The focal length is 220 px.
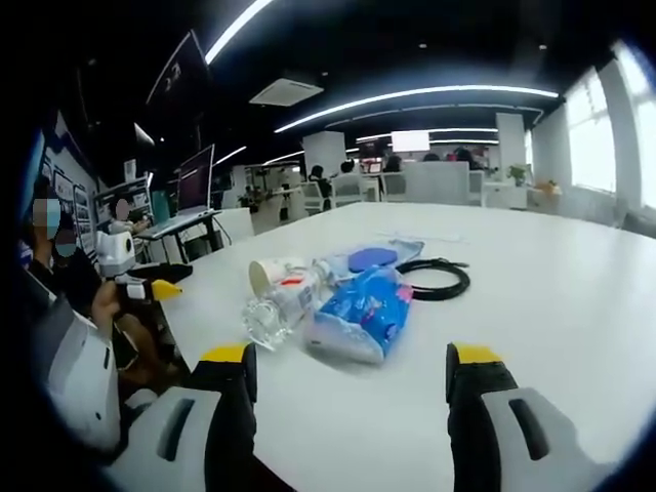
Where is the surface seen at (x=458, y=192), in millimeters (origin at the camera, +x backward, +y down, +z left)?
(-1258, -374, -715)

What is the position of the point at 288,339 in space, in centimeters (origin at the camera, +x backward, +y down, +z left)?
(-25.1, 11.5, 7.7)

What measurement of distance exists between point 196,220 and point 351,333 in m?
0.708

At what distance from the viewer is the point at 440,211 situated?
0.909m

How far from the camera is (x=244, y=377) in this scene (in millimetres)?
70

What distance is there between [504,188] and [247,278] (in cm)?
321.4

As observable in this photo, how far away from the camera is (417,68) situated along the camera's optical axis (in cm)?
251.5

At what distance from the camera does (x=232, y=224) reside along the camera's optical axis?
1.882 m

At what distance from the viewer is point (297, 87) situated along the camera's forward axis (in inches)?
111.87

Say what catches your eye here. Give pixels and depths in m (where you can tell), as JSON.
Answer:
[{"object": "seated person", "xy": [77, 308]}, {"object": "packet", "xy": [359, 316], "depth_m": 0.208}, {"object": "flat blue pouch", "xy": [377, 255], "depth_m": 0.443}, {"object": "black cable", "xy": [436, 278]}, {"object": "bottle", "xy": [279, 308], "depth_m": 0.249}]

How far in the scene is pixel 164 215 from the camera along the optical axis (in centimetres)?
107.2

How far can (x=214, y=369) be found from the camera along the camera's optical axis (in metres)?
0.069

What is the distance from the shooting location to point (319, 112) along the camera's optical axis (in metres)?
4.044

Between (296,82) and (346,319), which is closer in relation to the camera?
(346,319)

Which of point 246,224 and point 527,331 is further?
point 246,224

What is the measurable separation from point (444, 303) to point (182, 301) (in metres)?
0.493

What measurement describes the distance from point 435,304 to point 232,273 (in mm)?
454

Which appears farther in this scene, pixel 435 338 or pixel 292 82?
pixel 292 82
